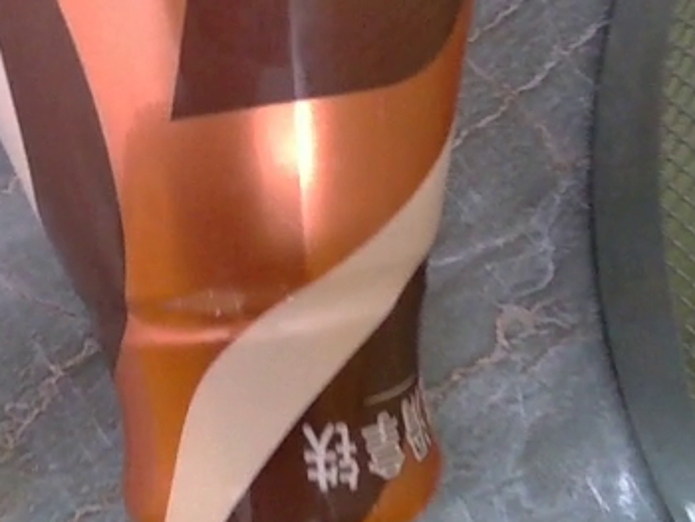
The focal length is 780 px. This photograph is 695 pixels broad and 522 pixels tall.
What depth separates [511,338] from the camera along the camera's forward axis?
0.123m

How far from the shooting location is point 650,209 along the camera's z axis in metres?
0.115

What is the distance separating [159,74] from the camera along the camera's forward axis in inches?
2.37

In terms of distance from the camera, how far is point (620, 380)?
0.411 ft

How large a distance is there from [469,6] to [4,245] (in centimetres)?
6.8

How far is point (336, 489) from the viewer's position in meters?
0.076

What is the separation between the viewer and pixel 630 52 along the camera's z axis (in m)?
0.120

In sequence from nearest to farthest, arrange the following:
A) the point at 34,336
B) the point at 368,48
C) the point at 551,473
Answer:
the point at 368,48
the point at 34,336
the point at 551,473

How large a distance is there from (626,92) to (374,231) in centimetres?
6.6

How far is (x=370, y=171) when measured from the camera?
0.068 meters

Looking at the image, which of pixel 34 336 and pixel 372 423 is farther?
pixel 34 336

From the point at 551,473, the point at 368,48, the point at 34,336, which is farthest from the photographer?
the point at 551,473

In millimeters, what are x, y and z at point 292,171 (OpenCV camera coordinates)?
(-5, -7, 65)

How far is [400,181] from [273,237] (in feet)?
0.042

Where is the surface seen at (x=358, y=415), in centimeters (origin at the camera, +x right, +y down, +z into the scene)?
(0.1, 1.5, 7.7)

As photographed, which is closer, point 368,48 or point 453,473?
point 368,48

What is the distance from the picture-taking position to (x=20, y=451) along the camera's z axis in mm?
102

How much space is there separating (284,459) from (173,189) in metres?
0.028

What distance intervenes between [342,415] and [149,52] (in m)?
0.038

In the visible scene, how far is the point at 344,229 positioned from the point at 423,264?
0.048 ft

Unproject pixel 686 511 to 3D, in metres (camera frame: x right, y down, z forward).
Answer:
(0.052, 0.039, 0.125)

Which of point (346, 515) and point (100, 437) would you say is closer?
point (346, 515)

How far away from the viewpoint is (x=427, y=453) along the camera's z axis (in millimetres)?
85
